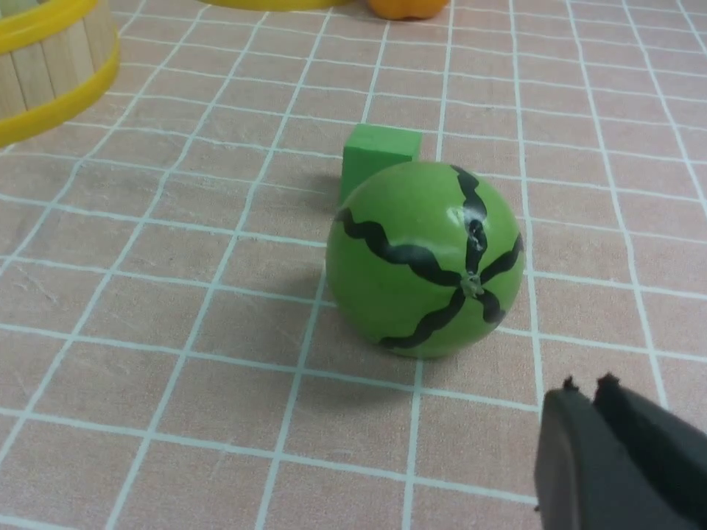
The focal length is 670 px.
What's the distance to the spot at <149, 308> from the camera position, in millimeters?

Approximately 298 millimeters

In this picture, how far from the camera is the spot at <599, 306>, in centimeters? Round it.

Approximately 32 centimeters

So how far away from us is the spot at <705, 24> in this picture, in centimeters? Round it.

Approximately 58 centimeters

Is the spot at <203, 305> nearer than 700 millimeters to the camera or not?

Yes

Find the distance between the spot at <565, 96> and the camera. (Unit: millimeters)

Approximately 470 millimeters

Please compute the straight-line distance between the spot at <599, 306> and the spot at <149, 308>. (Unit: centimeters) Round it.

Approximately 21 centimeters

